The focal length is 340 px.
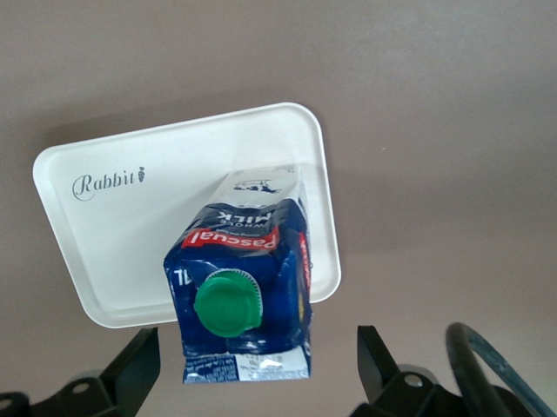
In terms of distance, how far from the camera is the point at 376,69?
323mm

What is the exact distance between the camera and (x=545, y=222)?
360 mm

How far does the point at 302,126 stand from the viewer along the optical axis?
33.1 centimetres

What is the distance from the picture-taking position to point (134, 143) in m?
0.34

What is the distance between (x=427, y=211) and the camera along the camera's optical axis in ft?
1.18

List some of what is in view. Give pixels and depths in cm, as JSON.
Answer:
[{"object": "milk", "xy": [239, 269], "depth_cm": 16.2}, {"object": "tray", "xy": [131, 234], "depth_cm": 36.6}]

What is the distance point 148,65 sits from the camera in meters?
0.33

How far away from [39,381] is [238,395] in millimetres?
258

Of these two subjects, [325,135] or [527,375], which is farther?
[527,375]

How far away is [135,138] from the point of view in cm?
34.0

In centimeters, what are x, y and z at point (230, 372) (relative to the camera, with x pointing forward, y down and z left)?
(17.1, 8.3, 2.6)

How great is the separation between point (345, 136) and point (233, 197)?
152 millimetres

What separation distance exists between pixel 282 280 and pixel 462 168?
27.4 centimetres

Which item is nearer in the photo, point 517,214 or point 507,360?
point 517,214

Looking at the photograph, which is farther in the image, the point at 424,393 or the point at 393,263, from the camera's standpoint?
the point at 393,263

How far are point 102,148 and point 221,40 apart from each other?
16.3 centimetres

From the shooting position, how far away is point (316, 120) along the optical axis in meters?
0.33

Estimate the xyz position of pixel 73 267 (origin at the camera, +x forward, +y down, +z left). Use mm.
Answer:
(373, 64, 231)
